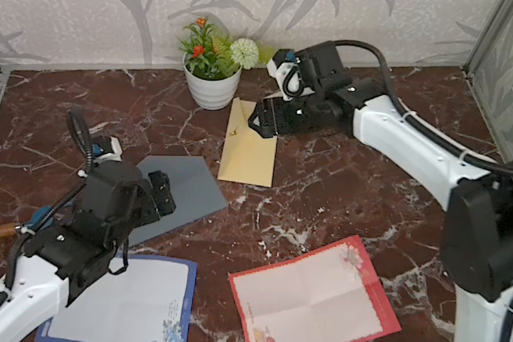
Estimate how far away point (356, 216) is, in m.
0.98
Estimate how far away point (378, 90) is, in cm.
69.0
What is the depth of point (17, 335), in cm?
50.8
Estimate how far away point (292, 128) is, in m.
0.84
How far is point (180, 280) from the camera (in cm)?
89.4
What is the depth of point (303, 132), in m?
0.86
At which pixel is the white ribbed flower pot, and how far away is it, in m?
(220, 94), 1.096 m
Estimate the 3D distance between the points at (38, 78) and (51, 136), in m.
0.18
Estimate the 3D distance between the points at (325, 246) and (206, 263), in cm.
21.9
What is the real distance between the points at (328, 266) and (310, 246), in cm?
5.4
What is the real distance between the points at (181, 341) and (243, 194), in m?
0.30
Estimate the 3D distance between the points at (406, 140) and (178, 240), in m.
0.49
